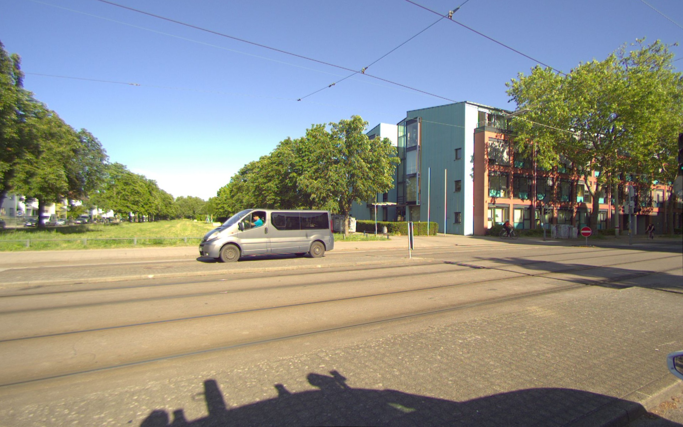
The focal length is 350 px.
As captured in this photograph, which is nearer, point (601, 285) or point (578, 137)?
point (601, 285)

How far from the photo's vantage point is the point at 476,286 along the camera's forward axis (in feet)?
24.9

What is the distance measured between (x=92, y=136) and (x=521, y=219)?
45435 millimetres

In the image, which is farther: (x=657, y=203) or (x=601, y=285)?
(x=657, y=203)

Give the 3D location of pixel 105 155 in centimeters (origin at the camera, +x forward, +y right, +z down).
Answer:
(3932, -2678, -652)

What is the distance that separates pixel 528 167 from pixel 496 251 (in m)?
26.8

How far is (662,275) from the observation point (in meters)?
9.47

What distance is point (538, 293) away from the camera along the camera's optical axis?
7001 mm

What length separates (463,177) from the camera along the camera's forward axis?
35.9 m

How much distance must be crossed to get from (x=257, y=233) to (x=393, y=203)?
116ft

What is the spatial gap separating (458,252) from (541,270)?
5.16 meters

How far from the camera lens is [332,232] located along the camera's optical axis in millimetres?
14782

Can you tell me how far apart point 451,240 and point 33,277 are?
22853 mm

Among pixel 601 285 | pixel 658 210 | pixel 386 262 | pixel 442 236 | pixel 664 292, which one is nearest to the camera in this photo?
pixel 664 292

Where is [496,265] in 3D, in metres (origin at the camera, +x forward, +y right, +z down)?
(10.83, 4.72, 1.48)

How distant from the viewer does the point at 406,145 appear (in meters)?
43.6

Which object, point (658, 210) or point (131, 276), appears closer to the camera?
point (131, 276)

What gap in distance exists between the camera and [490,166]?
3579 centimetres

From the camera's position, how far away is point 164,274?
8470 mm

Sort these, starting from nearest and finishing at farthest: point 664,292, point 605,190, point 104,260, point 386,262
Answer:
point 664,292
point 386,262
point 104,260
point 605,190

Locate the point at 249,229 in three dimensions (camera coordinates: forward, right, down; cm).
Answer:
(1287, -346, 48)

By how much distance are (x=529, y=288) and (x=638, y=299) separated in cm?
182

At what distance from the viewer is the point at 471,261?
1207 centimetres
